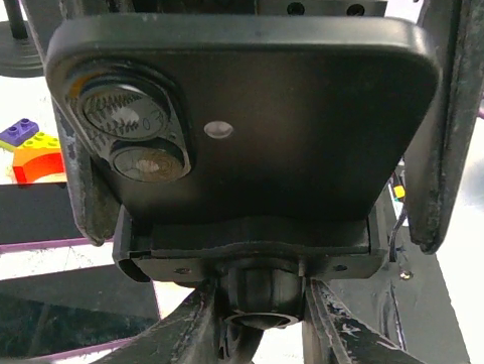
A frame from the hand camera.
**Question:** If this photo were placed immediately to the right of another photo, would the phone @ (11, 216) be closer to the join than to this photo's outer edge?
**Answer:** yes

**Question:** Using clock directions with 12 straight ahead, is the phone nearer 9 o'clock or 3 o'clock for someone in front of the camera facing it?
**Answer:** 3 o'clock

